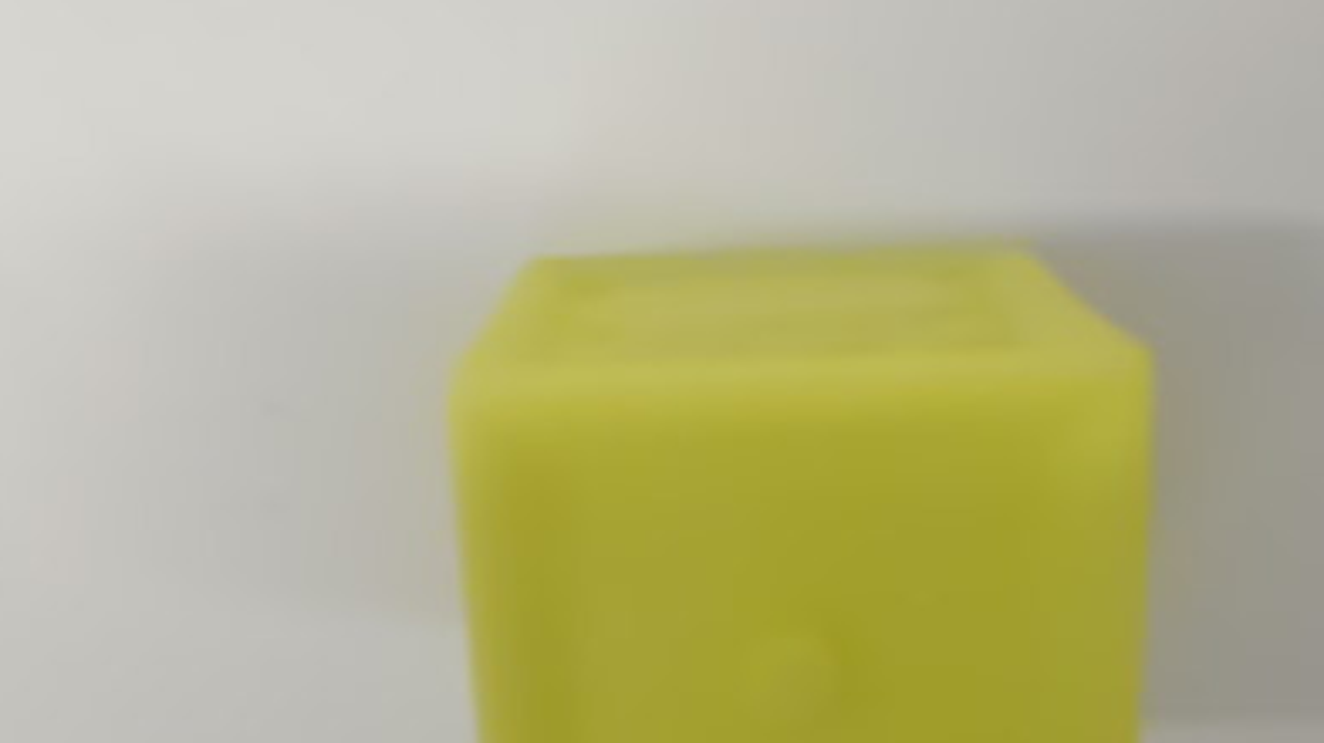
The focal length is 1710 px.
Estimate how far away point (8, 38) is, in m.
0.17
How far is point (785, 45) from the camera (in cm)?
17.3
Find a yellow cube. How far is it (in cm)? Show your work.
Location: (802, 504)
Edges: (473, 630), (1138, 609)
Span in pixels = √((1138 − 473)² + (630 − 609)²) = 665 px
Real span ≈ 5.4 cm
Depth = focal length × real span ÷ span in pixels = 1710 × 5.4 ÷ 665 = 13.9 cm
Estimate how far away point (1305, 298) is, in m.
0.18
